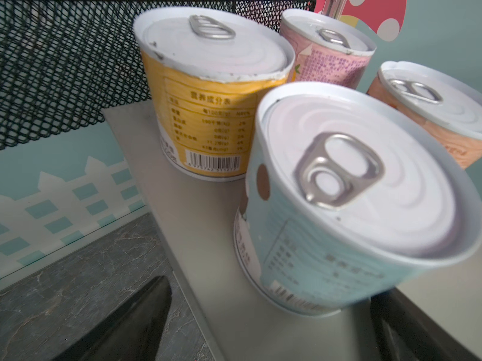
Lateral shift needed to align the end effector with the lid at pixel x=319, y=28? right by 4.1 centimeters
quick check: the light blue can at pixel x=409, y=232 left or right of the tool tip right
need to line up on the pink-white can at pixel x=335, y=50, how much each way right by 4.5 centimeters / up by 9.6 centimeters
Find the gripper displacement, left-right and up-down in the camera view, that aligns it with the label at pixel x=204, y=112. left by 2.7 centimeters / up by 7.1 centimeters
you need to point at the light blue can at pixel x=409, y=232 - up or down in your camera picture? up
By how much should the gripper move forward to bring its tips level with the label at pixel x=204, y=112? 3.0 centimeters
how far forward must the claw go to be level with the pink-white can at pixel x=335, y=50 8.8 centimeters
